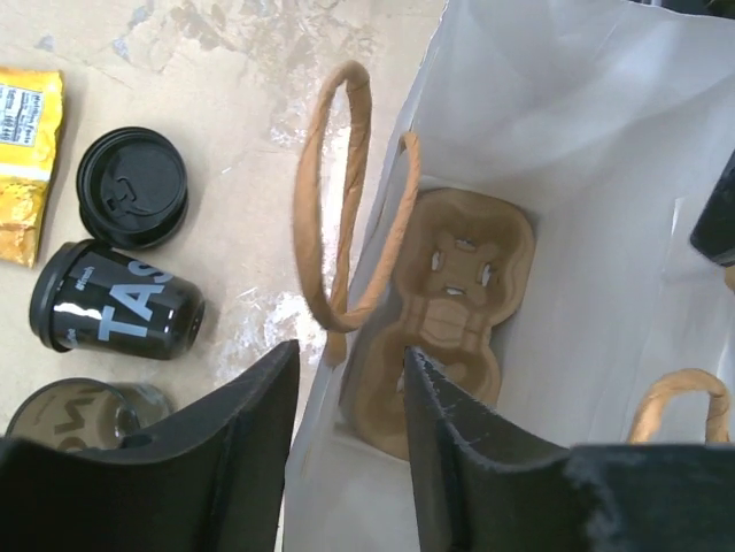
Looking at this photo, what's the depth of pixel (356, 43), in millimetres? 428 millimetres
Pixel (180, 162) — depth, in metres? 0.382 metres
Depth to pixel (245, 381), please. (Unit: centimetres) 10.6 centimetres
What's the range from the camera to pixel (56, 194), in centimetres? 40.3 centimetres
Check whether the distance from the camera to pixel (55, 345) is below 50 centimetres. Yep
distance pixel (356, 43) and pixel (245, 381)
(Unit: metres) 0.409 metres
